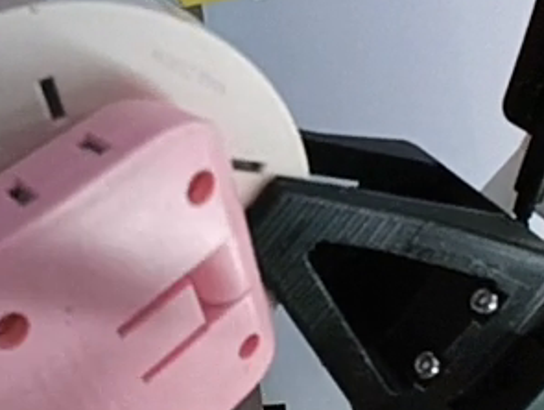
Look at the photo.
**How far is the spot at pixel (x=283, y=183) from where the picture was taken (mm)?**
122mm

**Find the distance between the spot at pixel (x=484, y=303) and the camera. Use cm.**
14.6cm

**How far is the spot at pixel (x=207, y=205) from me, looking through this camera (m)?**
0.096m

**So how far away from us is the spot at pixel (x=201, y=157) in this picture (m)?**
0.092m

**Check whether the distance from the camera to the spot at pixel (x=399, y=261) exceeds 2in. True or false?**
True

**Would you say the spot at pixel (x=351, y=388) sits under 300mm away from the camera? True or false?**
True

